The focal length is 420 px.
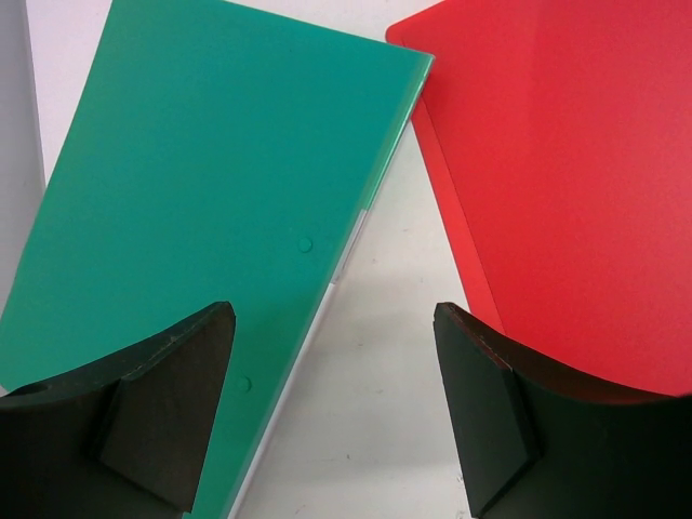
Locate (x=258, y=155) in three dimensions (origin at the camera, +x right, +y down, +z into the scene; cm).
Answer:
(-5.1, -6.3, 23.9)

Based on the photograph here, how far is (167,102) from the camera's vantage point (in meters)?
0.262

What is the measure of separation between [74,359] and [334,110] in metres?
0.231

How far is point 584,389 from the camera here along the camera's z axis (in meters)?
0.071

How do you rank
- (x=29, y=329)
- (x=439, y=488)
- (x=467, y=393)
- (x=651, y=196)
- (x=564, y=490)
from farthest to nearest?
(x=29, y=329) → (x=439, y=488) → (x=651, y=196) → (x=467, y=393) → (x=564, y=490)

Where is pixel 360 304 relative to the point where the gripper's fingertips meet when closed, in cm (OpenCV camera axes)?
(1.2, 0.5, 8.8)

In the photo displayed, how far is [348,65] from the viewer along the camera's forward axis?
0.223 meters

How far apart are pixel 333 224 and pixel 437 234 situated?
0.182 feet

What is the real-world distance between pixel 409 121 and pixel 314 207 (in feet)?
0.218

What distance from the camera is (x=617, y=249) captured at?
0.638ft

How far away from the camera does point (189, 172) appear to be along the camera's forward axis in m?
0.254

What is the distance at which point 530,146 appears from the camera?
0.687ft

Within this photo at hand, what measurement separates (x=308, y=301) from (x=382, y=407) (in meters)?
0.071

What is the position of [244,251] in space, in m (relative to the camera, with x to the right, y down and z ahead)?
(-0.059, -0.008, 0.240)

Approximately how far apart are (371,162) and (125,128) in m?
0.169

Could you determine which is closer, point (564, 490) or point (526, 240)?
point (564, 490)

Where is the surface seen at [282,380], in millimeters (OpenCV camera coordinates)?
(-36, 62, 230)

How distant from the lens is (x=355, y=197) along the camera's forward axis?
0.719 ft

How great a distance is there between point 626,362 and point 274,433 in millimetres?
190

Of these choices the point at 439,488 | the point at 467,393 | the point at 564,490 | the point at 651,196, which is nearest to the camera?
the point at 564,490

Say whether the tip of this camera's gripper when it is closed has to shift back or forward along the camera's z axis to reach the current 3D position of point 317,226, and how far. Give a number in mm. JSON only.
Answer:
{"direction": "forward", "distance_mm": 76}

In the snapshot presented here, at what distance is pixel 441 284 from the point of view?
22.4cm

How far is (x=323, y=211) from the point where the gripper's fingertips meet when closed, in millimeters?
88

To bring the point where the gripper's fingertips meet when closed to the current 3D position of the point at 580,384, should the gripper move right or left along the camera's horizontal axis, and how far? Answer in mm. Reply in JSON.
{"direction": "right", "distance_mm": 47}

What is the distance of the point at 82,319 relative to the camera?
0.902 feet

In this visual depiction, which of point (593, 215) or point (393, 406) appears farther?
point (393, 406)

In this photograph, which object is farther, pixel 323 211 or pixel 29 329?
pixel 29 329
